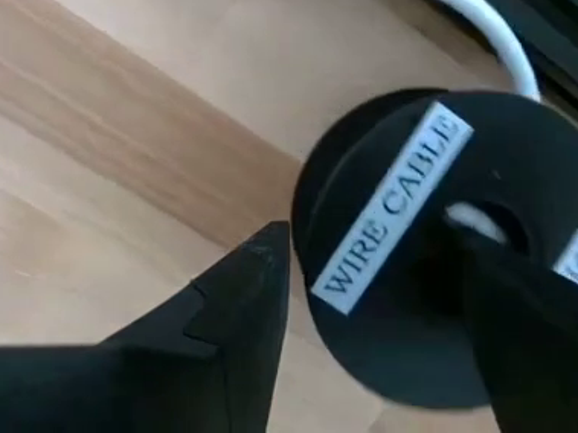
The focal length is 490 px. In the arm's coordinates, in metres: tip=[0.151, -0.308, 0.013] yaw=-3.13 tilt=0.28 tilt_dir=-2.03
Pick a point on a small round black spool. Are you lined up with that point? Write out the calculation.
Small round black spool: pixel (458, 243)
Going straight down, the gripper lands at: (376, 245)
Gap right in the image ≈ 0.015 m
Gap up in the image ≈ 0.003 m
Image right, in the arm's axes = (cos(yaw), sin(yaw)) = (cos(-3.13), sin(-3.13)) = (-1.000, -0.012)
Image up, in the arm's axes = (-sin(yaw), cos(yaw)) = (0.012, -1.000)
Move = gap right · image right + gap up · image up = 0.015 · (-1.000, -0.012) + 0.003 · (0.012, -1.000) = (-0.015, -0.003) m
Goal = tip + move = (0.151, -0.308) + (-0.015, -0.003) = (0.136, -0.311) m
Length of the move = √((-0.015)² + (-0.003)²) = 0.015 m
Lined up (within 0.02 m)? 0.015 < 0.02, so yes
